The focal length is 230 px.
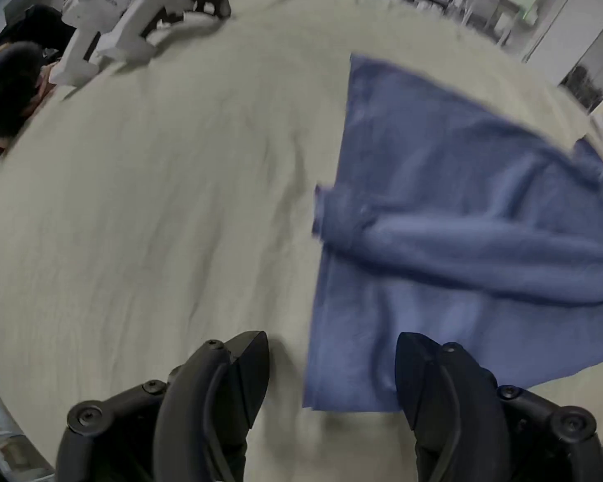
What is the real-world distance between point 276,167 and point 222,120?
68 mm

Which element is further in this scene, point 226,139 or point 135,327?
point 226,139

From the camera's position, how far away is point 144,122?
0.167m

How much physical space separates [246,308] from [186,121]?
0.512 feet

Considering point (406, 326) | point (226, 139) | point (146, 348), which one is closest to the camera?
point (146, 348)

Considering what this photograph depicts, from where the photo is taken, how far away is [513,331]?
0.129 m

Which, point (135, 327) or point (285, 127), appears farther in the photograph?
point (285, 127)

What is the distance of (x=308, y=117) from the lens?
0.546ft

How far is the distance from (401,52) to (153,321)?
0.387 meters

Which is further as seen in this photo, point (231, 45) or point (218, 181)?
point (231, 45)

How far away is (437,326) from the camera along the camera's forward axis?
0.135 m

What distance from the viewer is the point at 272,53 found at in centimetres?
20.6

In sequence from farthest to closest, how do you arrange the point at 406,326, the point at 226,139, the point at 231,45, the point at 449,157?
the point at 231,45 > the point at 449,157 > the point at 226,139 > the point at 406,326

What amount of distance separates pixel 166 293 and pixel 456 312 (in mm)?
189

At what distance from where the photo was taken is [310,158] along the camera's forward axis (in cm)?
15.2

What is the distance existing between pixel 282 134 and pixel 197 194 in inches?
2.89

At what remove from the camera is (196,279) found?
0.401 ft

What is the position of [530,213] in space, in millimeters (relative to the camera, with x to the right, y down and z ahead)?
(213, -25, 146)

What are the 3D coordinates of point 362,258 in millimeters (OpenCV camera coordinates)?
(40, 12, 150)

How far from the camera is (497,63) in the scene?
0.973 ft

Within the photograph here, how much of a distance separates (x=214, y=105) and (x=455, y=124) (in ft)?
0.766

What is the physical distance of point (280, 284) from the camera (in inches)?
4.95

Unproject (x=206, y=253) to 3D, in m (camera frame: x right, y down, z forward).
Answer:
(-0.054, 0.007, 0.128)
